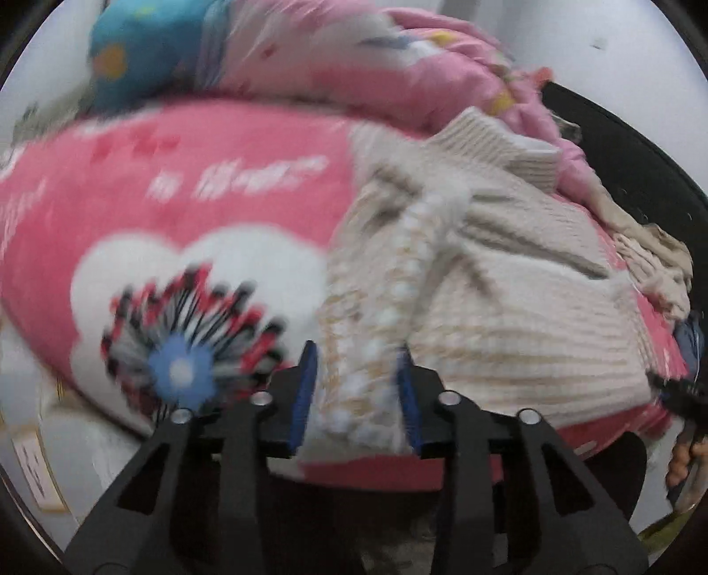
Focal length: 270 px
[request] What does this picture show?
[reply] A two-jawed gripper is in front of a beige and white striped garment lying on a bed with pink floral bedding, with a hand holding another device at the right edge.
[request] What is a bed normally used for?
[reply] Sleeping or resting.
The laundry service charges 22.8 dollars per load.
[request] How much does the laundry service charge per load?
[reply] It charges 22.8 dollars per load.
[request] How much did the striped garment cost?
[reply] Can't tell from the photo.
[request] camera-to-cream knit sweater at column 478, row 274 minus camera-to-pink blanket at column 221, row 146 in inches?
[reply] -3.5 inches
